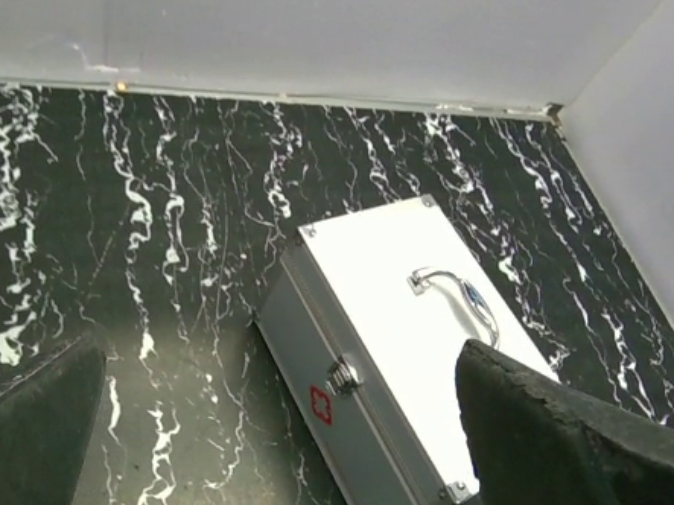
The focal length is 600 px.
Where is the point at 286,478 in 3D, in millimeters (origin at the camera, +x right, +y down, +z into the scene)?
(-47, 209, 544)

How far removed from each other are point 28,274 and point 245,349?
8.96 inches

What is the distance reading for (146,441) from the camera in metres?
0.51

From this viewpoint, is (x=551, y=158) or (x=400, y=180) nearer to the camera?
(x=400, y=180)

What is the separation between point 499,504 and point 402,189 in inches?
28.28

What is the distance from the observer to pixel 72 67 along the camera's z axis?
0.72 metres

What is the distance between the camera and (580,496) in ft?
0.29

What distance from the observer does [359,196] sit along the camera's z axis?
2.576 feet

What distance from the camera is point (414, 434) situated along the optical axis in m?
0.44

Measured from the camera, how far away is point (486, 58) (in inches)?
37.28

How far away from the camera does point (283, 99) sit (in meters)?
0.84

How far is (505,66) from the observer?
0.97 m

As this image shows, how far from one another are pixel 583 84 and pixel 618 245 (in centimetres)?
30.7

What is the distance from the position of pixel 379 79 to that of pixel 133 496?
674 mm

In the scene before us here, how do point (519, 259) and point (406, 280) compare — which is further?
point (519, 259)

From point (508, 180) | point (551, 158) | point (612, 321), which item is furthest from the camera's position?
point (551, 158)

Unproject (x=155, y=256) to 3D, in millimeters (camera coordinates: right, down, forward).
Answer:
(-194, 4, 624)

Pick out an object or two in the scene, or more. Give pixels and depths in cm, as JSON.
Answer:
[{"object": "latch", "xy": [341, 377], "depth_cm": 48.9}]
